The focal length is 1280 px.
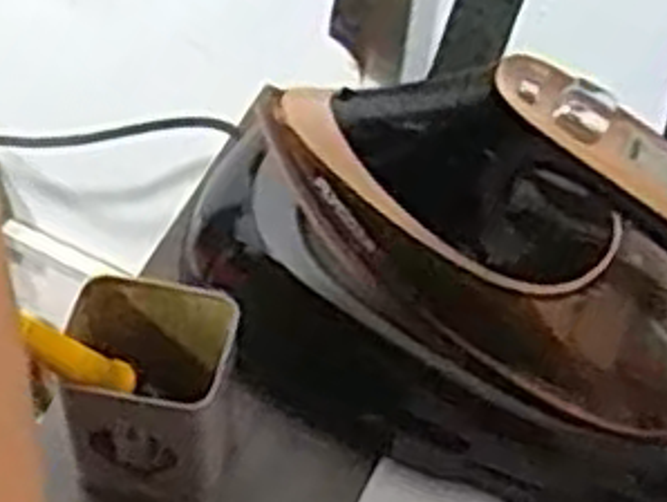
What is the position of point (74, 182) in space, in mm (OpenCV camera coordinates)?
(-195, -51, 962)

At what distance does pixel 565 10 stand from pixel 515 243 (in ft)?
0.47

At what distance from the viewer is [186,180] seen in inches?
36.86

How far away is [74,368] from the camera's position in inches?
21.53

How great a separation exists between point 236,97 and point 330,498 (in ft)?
0.85

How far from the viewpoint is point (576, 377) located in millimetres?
605

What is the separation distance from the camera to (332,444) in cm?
65.4

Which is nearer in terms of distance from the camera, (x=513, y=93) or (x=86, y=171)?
(x=513, y=93)

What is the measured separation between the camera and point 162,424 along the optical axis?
0.56m

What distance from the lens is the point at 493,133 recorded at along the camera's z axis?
21.55 inches

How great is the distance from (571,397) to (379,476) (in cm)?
10.8

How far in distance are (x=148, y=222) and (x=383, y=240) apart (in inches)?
16.60

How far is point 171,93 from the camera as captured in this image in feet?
2.60

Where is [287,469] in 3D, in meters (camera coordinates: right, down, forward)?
(-0.024, 0.113, 0.654)

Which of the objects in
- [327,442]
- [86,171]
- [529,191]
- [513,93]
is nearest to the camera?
[513,93]

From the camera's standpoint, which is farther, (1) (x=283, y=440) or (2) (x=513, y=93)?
(1) (x=283, y=440)

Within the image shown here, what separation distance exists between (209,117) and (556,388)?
0.974ft

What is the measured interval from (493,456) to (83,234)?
47.1 cm

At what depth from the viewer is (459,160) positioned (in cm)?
56.1

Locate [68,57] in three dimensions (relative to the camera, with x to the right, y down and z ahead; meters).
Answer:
(-0.166, -0.120, 0.802)

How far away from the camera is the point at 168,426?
1.842ft

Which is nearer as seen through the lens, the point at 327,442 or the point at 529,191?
the point at 529,191

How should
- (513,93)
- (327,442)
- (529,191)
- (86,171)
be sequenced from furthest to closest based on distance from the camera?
(86,171)
(327,442)
(529,191)
(513,93)
